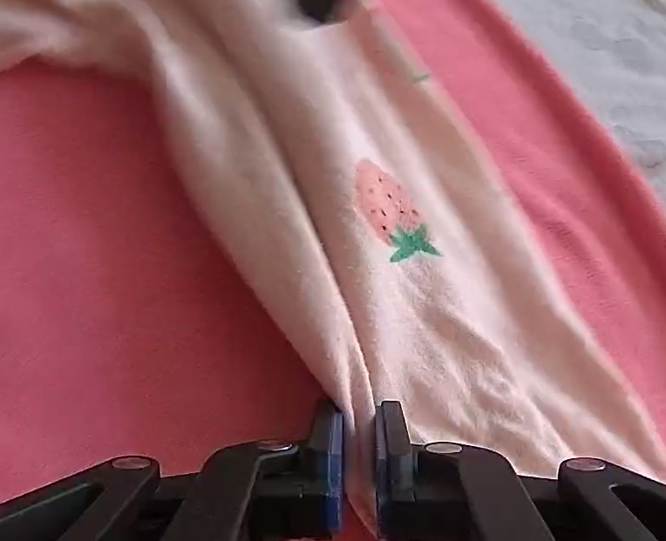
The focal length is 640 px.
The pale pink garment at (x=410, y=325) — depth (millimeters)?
About 160 millimeters from the camera.
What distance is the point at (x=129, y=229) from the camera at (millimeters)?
Approximately 180 millimeters.
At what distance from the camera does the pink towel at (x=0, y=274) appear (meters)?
The camera is 0.160 meters from the pink towel at (x=0, y=274).
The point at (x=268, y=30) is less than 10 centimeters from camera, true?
no
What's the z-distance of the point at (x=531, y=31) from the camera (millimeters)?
311 millimeters, roughly.
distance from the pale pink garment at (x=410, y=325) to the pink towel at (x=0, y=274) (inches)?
I get 4.3 inches.
